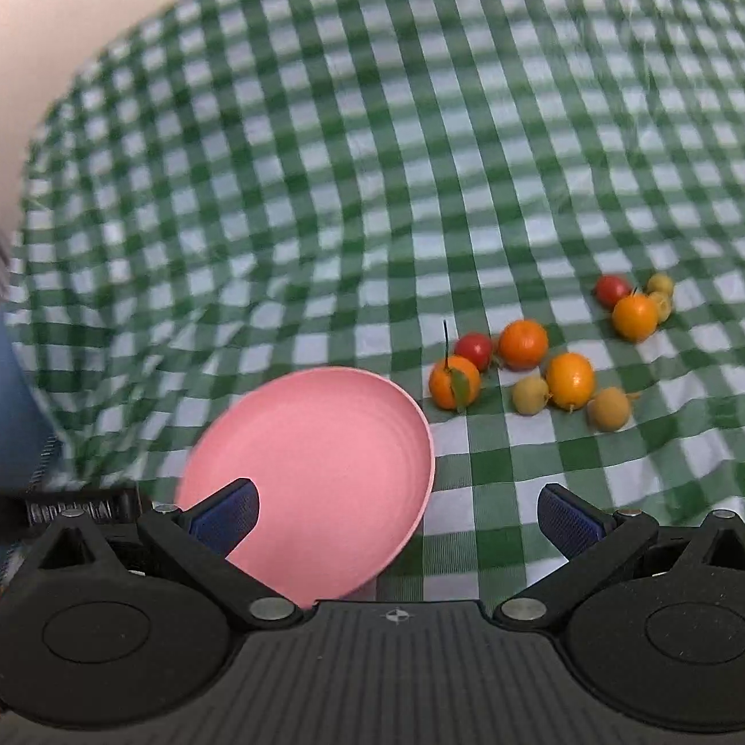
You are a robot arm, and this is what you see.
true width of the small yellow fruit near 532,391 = 29 millimetres
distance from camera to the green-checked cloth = 500 millimetres
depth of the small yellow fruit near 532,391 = 311 millimetres
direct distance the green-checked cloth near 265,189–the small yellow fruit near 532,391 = 422 millimetres
